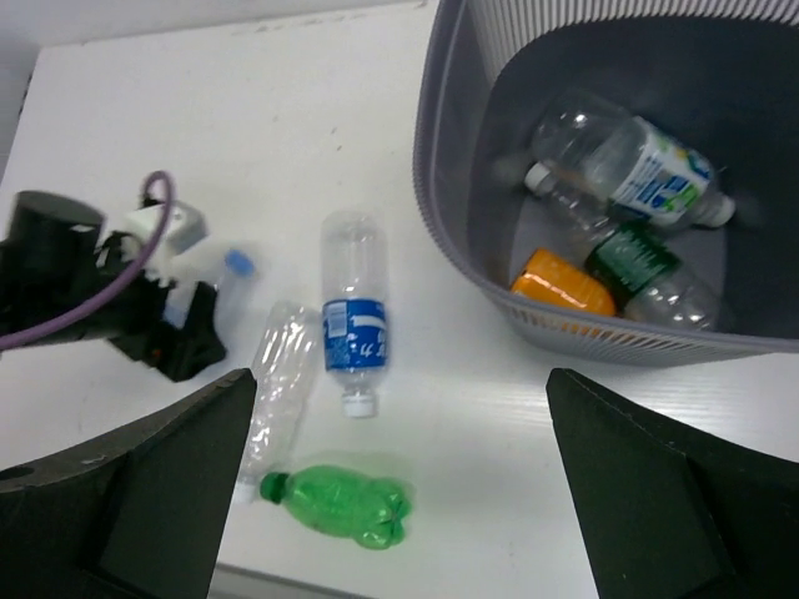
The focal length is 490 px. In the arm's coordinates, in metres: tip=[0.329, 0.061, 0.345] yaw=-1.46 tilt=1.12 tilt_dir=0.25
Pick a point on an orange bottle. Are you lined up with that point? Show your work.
Orange bottle: at (562, 282)
Spot straight below the gripper: (506, 415)
Error right in the picture ≈ 0.062 m
Error up in the picture ≈ 0.113 m
Picture right, in the arm's axes = (cos(yaw), sin(yaw)) = (cos(-1.46), sin(-1.46)) = (0.111, -0.994)
Picture up, in the arm's axes = (-sin(yaw), cos(yaw)) = (0.994, 0.111)
Move = error right × picture right + error up × picture up = 0.062 × (0.111, -0.994) + 0.113 × (0.994, 0.111) = (0.119, -0.049) m
New position = tip + move = (0.329, 0.061) + (0.119, -0.049) = (0.448, 0.012) m
Distance to move = √(0.119² + (-0.049)²) = 0.129 m
Lined up (within 0.02 m)? 0.129 ≥ 0.02, so no
